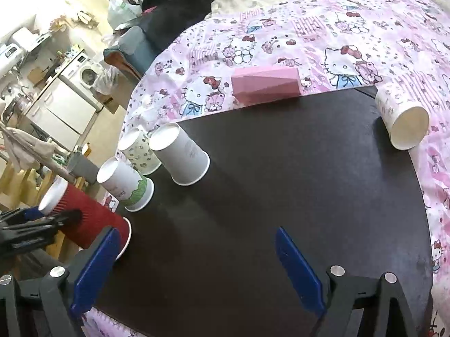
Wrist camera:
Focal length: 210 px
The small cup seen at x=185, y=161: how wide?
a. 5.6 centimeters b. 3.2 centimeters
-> a.
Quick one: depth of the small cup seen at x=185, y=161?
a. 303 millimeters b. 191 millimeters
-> a.
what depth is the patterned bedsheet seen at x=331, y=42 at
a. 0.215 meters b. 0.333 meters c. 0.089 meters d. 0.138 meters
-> b.
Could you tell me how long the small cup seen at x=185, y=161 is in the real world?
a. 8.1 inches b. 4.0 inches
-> b.
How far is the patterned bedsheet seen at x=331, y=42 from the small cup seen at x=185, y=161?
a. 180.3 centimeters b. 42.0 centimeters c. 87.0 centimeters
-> b.
